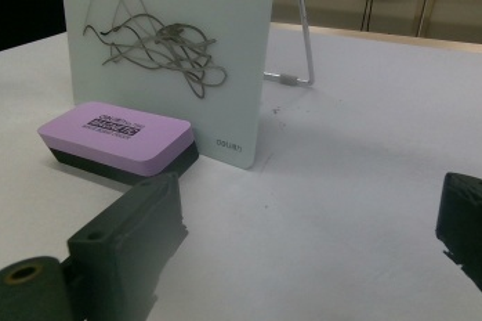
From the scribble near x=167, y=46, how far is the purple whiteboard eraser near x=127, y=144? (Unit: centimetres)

Best guess: 7.9 centimetres.

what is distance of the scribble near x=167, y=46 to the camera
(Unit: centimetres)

It's roughly 21.8 centimetres from the lens.

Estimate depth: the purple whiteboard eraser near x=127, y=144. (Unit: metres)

Depth: 0.195 metres.

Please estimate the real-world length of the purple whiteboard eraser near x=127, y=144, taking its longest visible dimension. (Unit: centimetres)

I'd guess 11.3 centimetres.

